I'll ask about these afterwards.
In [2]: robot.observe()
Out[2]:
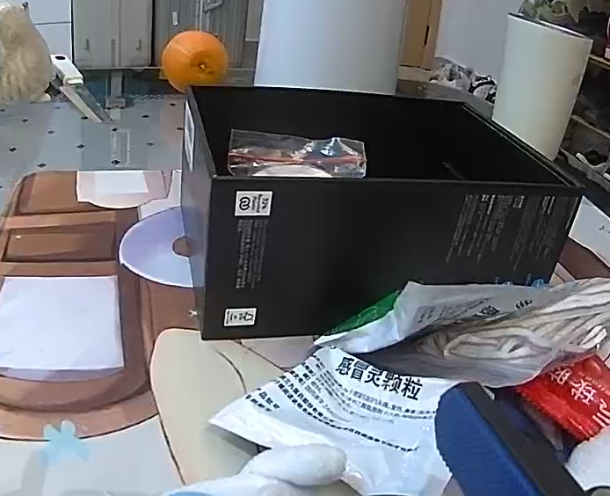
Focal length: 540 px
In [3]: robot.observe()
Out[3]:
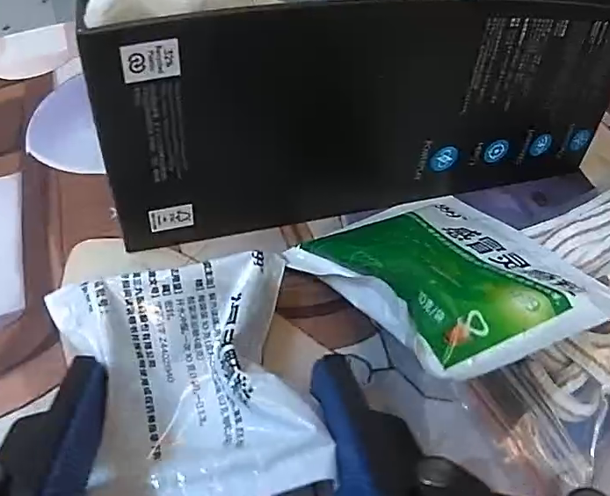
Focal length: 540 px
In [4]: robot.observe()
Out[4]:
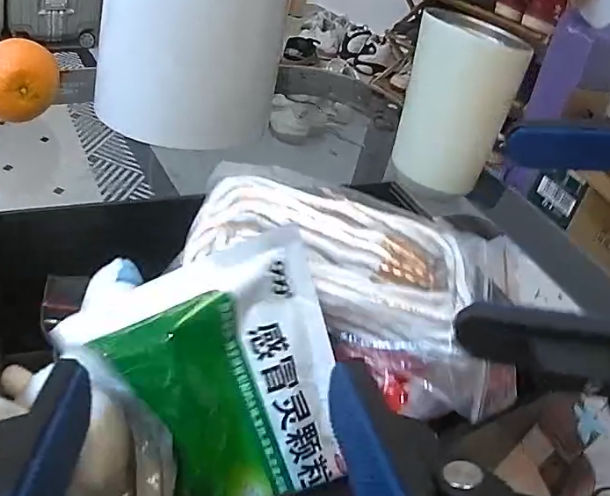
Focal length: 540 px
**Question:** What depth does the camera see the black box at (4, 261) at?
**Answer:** roughly 6.5 in

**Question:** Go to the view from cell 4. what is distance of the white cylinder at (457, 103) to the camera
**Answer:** roughly 13.8 in

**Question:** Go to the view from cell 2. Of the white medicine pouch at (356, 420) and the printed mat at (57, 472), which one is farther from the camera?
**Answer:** the white medicine pouch

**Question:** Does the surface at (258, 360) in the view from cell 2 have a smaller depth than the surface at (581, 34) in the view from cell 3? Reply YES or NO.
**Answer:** NO

